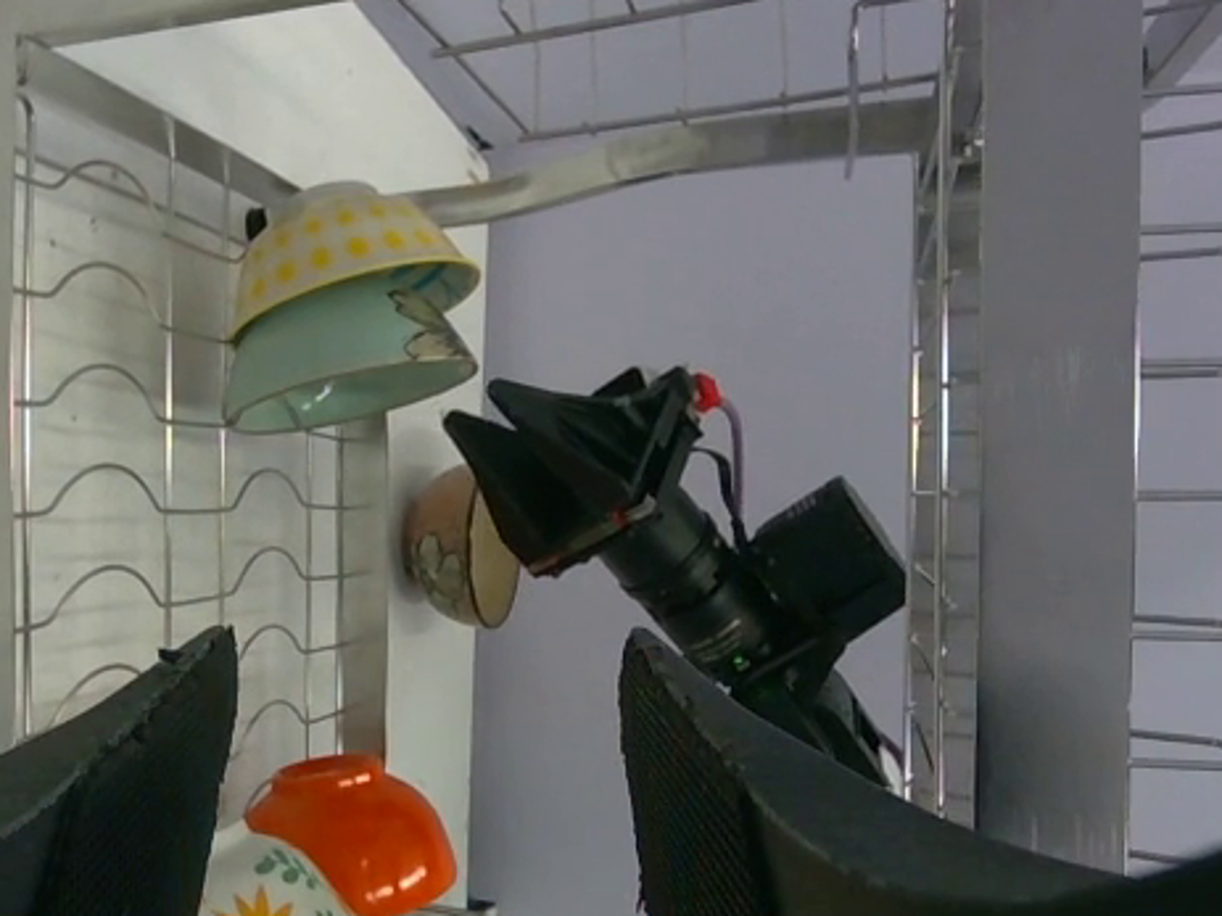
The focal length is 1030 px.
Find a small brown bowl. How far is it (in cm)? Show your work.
Pixel: (457, 545)
Edges: (420, 490), (494, 627)
Size in the image = √((494 - 420)² + (627 - 490)²) = 156 px
Real size ≈ 12.0 cm
Distance from the camera = focal length × real size / size in the image = 1030 × 12.0 / 156 = 79.2 cm
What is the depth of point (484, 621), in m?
0.749
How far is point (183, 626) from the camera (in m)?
0.507
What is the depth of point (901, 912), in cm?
5.4
